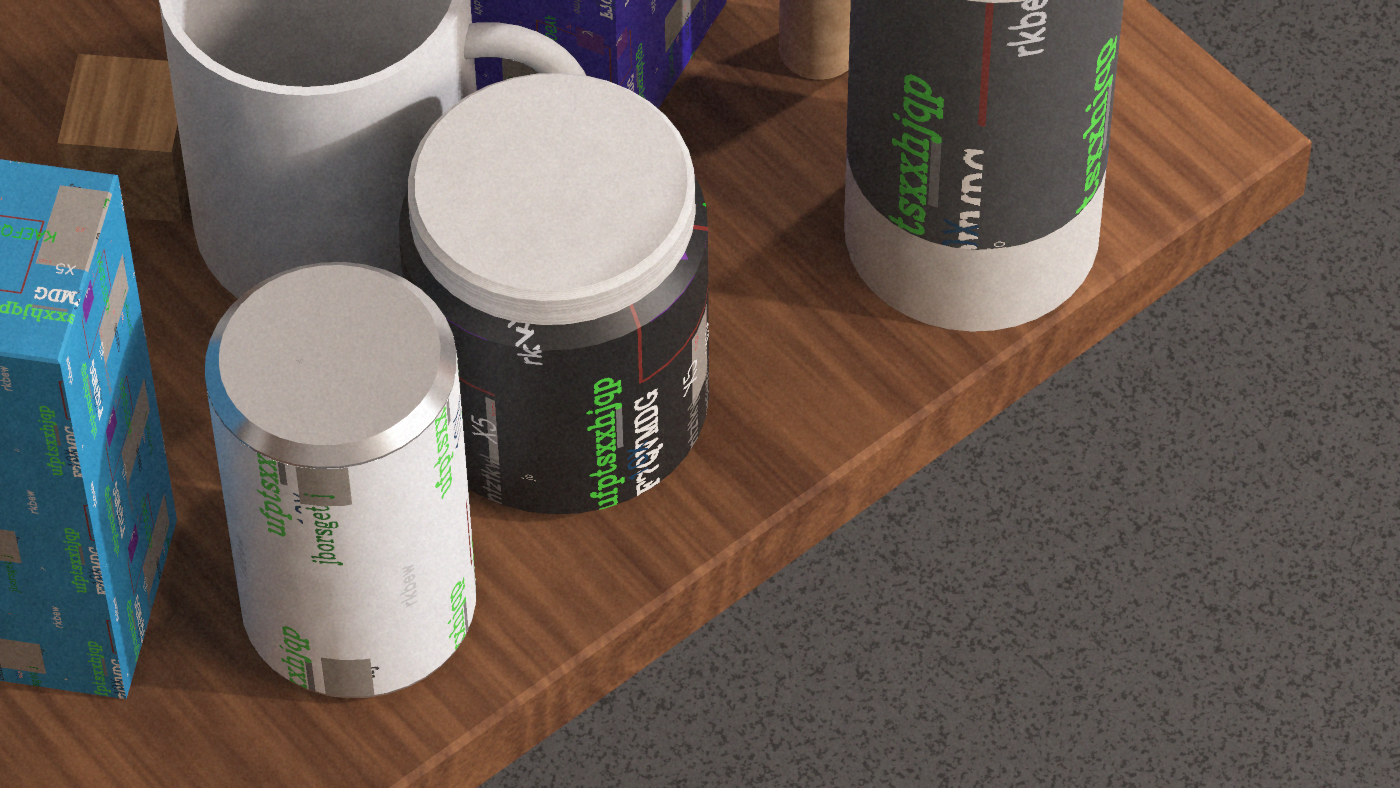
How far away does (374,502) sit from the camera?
1.259 metres

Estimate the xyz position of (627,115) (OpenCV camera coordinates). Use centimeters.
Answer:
(-2.0, -7.7, 132.3)

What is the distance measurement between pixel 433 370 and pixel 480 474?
112 millimetres

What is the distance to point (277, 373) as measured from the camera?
1254mm

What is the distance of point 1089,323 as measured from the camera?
1.430 meters

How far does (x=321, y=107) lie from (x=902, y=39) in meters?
0.161

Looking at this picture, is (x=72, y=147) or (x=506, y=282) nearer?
(x=506, y=282)

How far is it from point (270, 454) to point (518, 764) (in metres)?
0.808

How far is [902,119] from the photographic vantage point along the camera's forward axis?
1343 mm

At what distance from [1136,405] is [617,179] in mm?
863

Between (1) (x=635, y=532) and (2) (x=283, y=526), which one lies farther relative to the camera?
(1) (x=635, y=532)

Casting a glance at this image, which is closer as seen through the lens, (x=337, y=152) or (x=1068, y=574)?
(x=337, y=152)

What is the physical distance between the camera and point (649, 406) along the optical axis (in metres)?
1.339

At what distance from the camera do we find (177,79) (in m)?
1.357

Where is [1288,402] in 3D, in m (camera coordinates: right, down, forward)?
(0.262, 0.004, 2.144)

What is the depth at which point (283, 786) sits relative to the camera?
4.343ft

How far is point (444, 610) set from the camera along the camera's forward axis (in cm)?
132.2
